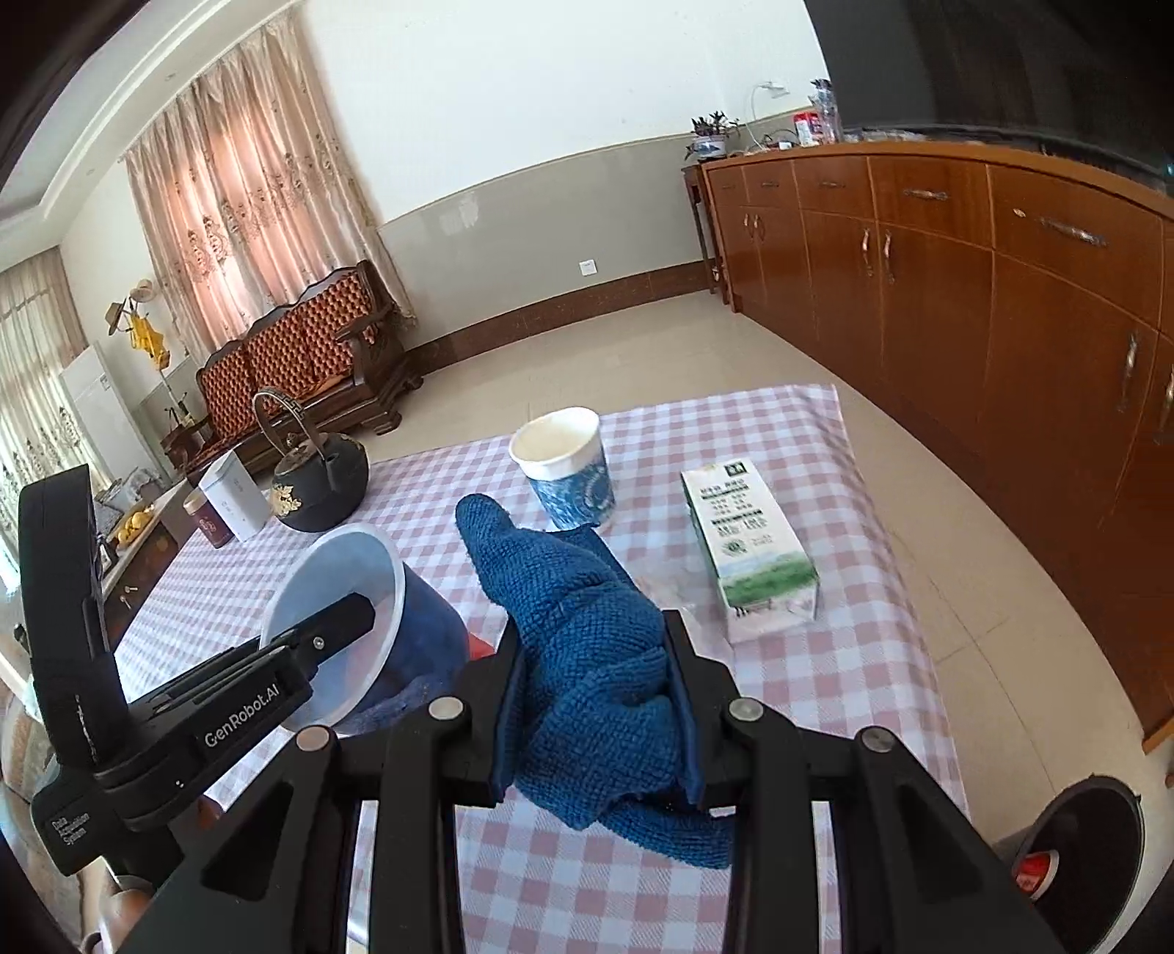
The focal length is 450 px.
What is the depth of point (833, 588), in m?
0.247
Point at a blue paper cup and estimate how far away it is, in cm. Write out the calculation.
Position in the image: (560, 468)
Opposite edges: (528, 477), (606, 462)
Apparent span = √((606 − 528)² + (477 − 462)²) = 79 px
Real span ≈ 5.6 cm
Depth = focal length × real span ÷ apparent span = 450 × 5.6 ÷ 79 = 31.9 cm
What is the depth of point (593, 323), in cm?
238.9
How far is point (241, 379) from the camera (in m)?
2.186
